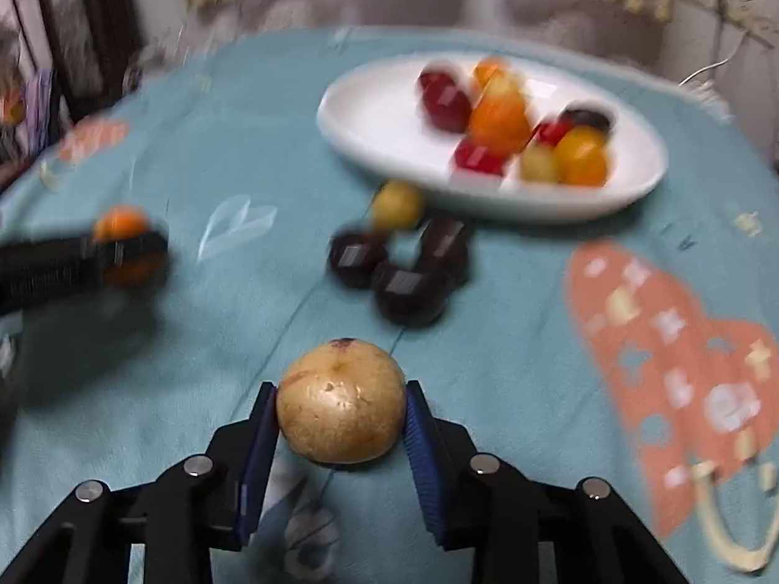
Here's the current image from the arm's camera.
(1) Does dragging the yellow-green fruit near x=536, y=165 leftward take it away from the middle of the image?
Solution: no
(2) True or false: from the camera, it is false that the small yellow fruit near x=398, y=205 is right of the yellow-green fruit near x=536, y=165?
Solution: true
